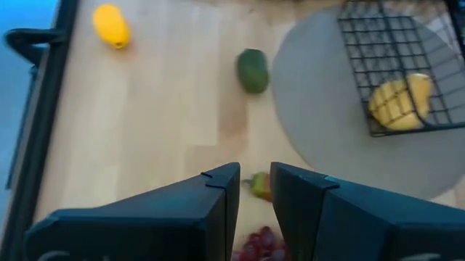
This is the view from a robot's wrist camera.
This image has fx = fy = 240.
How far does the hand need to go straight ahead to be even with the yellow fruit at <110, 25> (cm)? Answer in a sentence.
Along the gripper's pointing direction, the yellow fruit at <110, 25> lies ahead of the fingertips by 30.1 centimetres.
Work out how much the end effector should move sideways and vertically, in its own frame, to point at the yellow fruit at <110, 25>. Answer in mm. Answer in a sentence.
Aligning the claw with the yellow fruit at <110, 25> in the tool frame takes 204 millimetres to the left and 89 millimetres up.
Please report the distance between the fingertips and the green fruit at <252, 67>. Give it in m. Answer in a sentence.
The straight-line distance between the gripper tips and the green fruit at <252, 67> is 0.277 metres.
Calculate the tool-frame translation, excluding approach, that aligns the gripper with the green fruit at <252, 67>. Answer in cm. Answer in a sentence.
In the gripper's own frame, pointing the fingers straight at the green fruit at <252, 67> calls for a shift of 1.6 centimetres to the right and 2.6 centimetres up.
